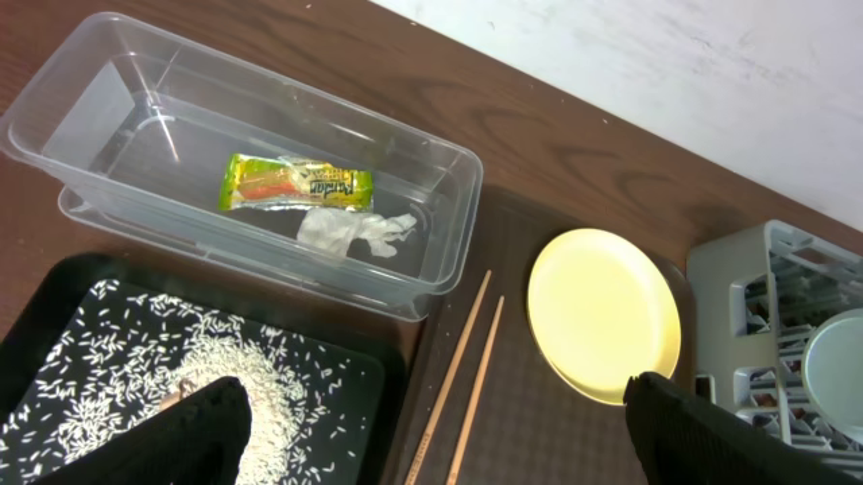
**Question:** Along the approach direction, how far is the snack wrapper past the fingertips in cm? Answer in JSON.
**Answer:** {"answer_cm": 32.1}

**Question:** What left-right shift would put the TCP in line with the snack wrapper in cm? Answer in JSON. Use signs: + is right.
**Answer:** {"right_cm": -13.6}

